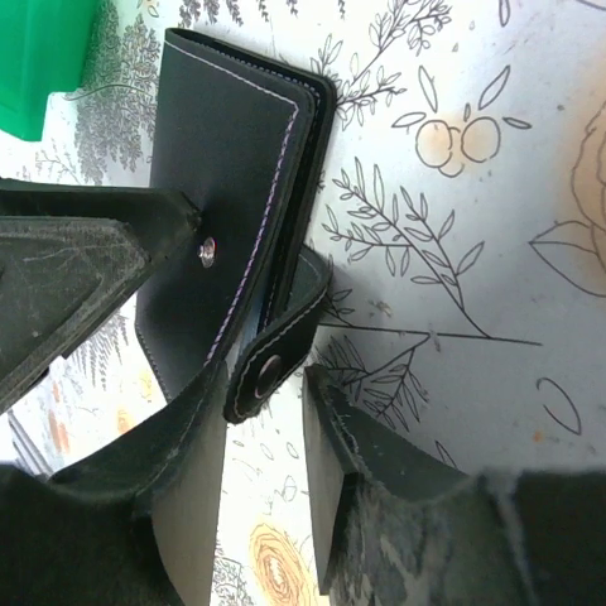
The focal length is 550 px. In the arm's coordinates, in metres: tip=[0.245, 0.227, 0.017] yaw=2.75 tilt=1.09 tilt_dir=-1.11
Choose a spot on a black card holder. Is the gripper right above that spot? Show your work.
Black card holder: pixel (227, 306)
Going straight down, the gripper lands at: (304, 366)
Gap right in the picture ≈ -0.016 m
Gap up in the picture ≈ 0.017 m
Picture right, in the arm's axes = (cos(yaw), sin(yaw)) = (cos(2.75), sin(2.75)) = (-0.924, 0.382)
Picture up, in the arm's axes = (-sin(yaw), cos(yaw)) = (-0.382, -0.924)
Move = gap right × picture right + gap up × picture up = -0.016 × (-0.924, 0.382) + 0.017 × (-0.382, -0.924) = (0.008, -0.022) m
Target = tip + move = (0.245, 0.227) + (0.008, -0.022) = (0.253, 0.205) m
Length of the move = √(0.008² + (-0.022)²) = 0.023 m
Lined up (within 0.02 m)? 0.023 ≥ 0.02, so no
